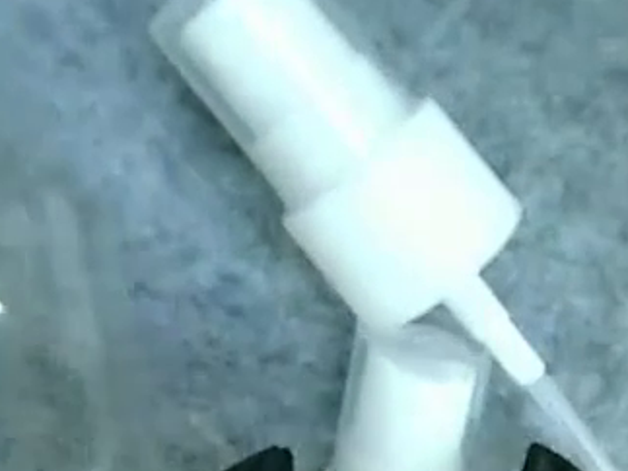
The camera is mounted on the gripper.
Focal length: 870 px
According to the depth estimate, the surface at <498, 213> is 3.8 in from the camera.
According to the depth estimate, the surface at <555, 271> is 4.6 in from the camera.
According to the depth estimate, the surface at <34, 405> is 5.0 in from the camera.
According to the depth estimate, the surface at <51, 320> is 4.9 in from the camera.
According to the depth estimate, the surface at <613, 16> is 4.2 in from the camera.
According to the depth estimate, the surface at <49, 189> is 4.6 in from the camera.
